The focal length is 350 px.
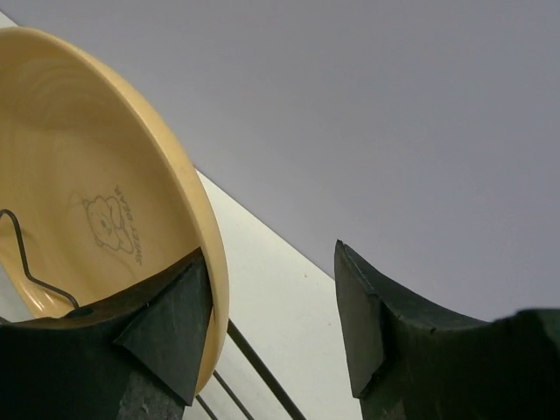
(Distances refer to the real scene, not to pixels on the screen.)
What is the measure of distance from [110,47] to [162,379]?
0.441 metres

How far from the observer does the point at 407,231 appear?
520 mm

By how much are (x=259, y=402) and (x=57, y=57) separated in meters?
0.354

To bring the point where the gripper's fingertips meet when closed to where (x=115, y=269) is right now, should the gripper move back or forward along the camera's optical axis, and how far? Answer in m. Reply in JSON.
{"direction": "forward", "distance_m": 0.042}

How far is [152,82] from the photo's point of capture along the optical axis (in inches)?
16.93

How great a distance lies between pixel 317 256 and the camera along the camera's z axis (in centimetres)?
57.4

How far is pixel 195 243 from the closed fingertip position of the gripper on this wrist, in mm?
35

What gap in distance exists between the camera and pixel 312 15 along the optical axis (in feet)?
1.197

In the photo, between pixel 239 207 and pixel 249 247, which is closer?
pixel 249 247

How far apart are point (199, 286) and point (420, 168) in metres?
0.403

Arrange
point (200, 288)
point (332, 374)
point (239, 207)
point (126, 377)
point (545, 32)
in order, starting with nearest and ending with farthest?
1. point (126, 377)
2. point (200, 288)
3. point (545, 32)
4. point (332, 374)
5. point (239, 207)

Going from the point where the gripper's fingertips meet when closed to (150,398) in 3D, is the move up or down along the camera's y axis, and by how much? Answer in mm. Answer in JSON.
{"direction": "down", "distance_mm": 26}

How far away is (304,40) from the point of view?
381 millimetres

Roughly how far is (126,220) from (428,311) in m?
0.149

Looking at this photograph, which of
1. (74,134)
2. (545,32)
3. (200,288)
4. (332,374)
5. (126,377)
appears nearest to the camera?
(126,377)

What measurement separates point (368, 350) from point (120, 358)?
0.057m

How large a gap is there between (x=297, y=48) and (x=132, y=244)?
11.96 inches

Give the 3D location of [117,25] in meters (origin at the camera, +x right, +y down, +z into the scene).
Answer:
(-0.197, -0.212, 0.395)

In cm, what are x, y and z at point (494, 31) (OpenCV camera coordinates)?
(21.5, -18.3, 35.2)

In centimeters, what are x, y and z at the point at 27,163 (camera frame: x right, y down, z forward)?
(-14.7, -2.6, 19.3)

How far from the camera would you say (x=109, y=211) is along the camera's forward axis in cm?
17.7

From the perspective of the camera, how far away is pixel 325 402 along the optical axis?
0.427m

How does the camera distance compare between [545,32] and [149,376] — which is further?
[545,32]

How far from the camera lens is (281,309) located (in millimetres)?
463

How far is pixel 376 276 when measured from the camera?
10.3 centimetres

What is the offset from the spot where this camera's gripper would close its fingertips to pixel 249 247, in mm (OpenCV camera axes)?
(-47, 37, 338)

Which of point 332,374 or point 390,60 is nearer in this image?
point 390,60
